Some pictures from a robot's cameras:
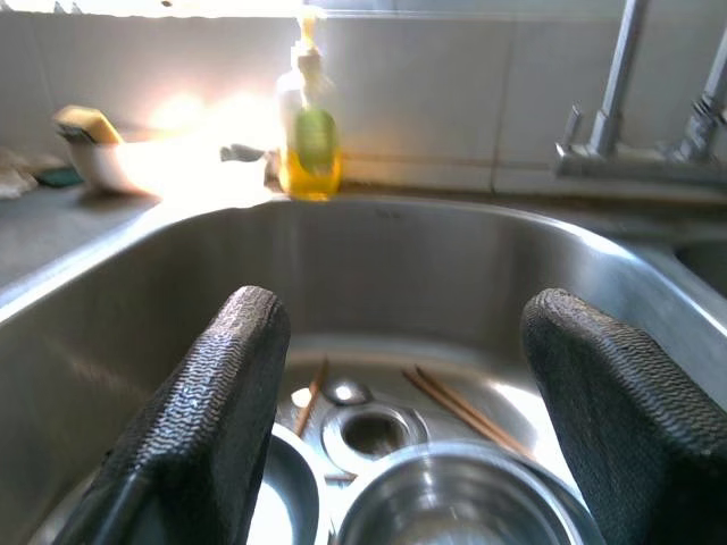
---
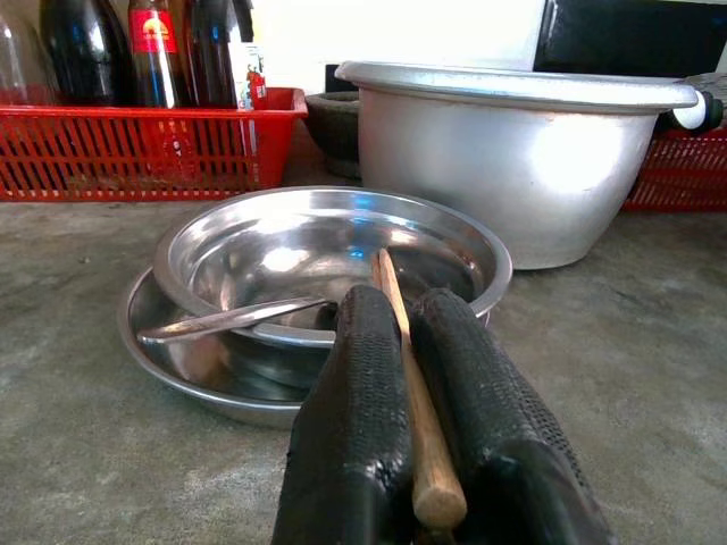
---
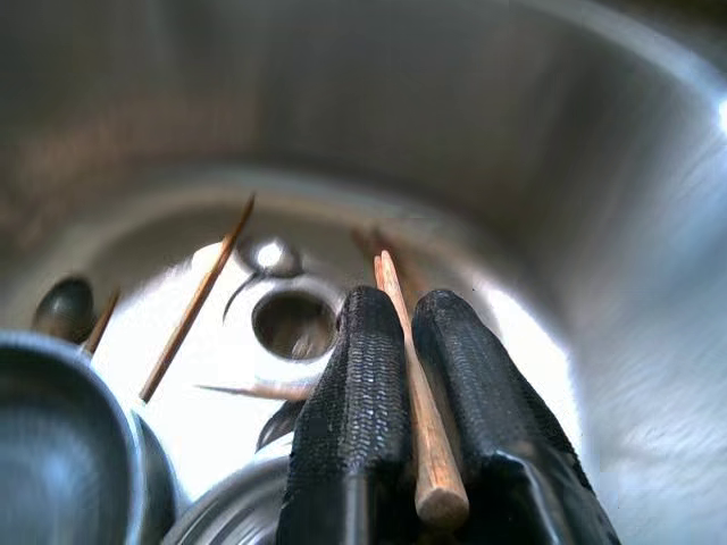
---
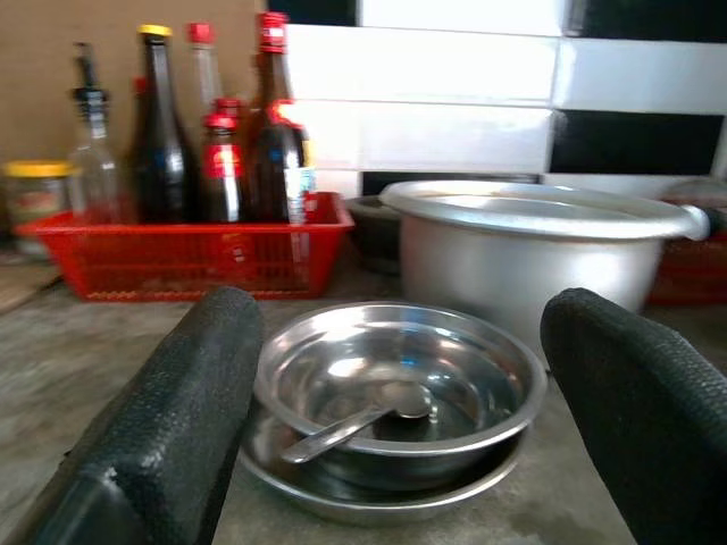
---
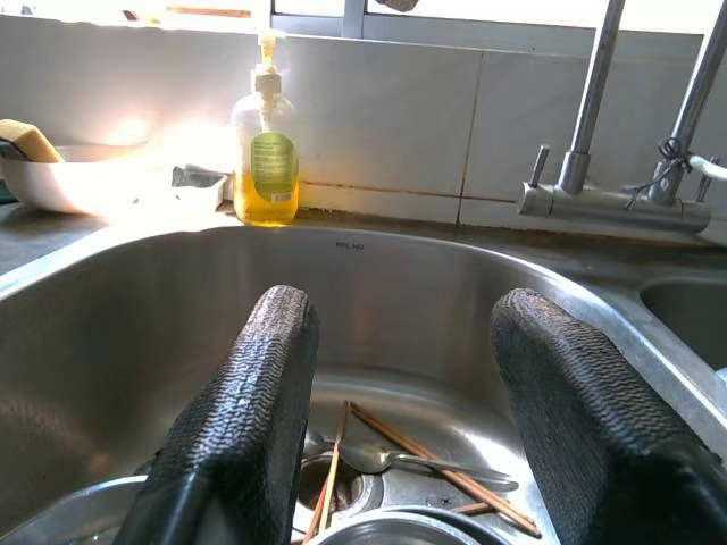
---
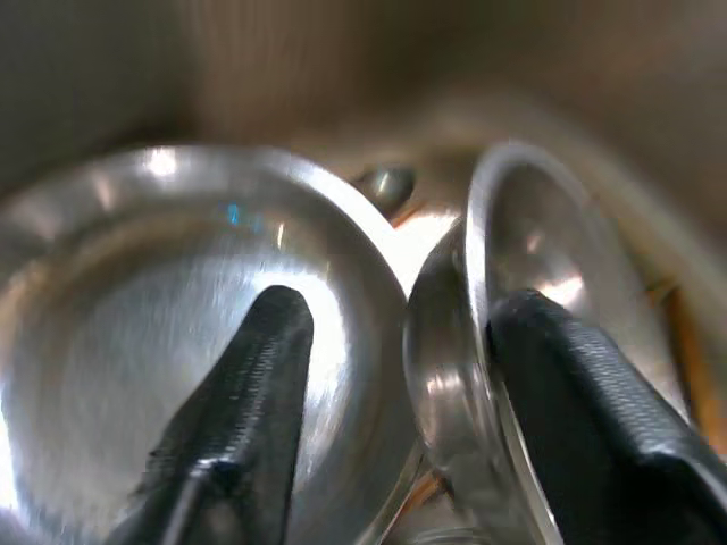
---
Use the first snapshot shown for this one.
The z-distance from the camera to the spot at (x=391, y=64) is 52 cm.
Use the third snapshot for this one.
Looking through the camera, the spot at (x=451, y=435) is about 6 cm away.
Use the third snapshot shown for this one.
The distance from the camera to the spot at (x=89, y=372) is 22 cm.
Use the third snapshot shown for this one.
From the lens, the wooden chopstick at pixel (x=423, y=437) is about 6 cm away.
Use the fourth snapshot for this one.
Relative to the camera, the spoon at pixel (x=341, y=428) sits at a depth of 19 cm.
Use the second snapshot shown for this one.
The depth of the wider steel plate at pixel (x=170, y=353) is 19 cm.
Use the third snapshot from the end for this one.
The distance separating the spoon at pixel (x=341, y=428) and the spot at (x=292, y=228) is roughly 27 cm.
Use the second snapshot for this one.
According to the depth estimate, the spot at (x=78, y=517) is 14 cm from the camera.
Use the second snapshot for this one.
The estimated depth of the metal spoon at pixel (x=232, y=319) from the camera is 16 cm.
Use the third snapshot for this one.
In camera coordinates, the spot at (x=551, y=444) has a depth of 6 cm.
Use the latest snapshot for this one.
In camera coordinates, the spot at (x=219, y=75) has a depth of 19 cm.
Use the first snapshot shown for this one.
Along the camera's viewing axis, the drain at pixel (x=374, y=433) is 48 cm out.
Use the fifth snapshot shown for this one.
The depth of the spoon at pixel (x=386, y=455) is 47 cm.
